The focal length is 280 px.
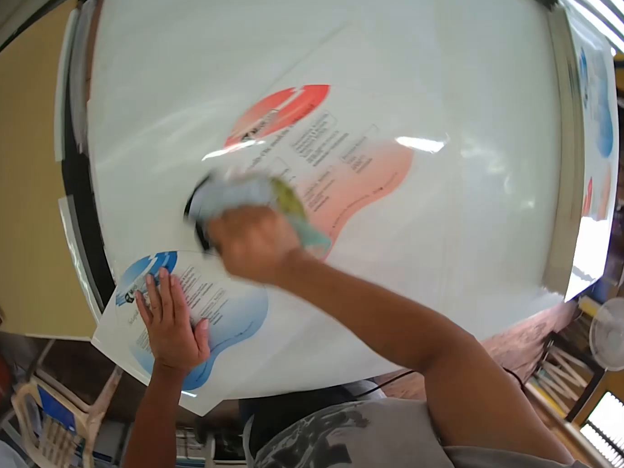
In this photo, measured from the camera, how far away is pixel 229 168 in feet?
1.12

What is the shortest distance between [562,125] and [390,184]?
47.0 cm

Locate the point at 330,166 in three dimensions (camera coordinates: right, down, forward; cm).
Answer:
(2.5, -9.1, 36.7)

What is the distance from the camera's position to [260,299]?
40.9 centimetres

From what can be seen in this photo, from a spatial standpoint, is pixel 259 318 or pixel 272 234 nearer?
pixel 272 234

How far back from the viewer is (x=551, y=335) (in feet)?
5.99

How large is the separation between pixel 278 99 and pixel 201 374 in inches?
18.26

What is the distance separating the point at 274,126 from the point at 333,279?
206 mm

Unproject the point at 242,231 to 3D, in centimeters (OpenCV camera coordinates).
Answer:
(-8.0, -0.2, 31.2)

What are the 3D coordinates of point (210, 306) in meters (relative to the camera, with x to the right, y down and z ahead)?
(-0.156, 0.109, 0.395)

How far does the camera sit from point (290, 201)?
1.209ft

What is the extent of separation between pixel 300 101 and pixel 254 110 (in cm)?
6.1

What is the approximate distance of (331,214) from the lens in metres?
0.39

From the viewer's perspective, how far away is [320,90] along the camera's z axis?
33.6cm

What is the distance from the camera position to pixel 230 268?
331mm

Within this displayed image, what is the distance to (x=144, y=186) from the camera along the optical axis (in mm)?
356

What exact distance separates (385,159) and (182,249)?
31.5 centimetres

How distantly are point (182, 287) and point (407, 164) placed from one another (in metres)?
0.38

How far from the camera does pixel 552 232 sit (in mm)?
469
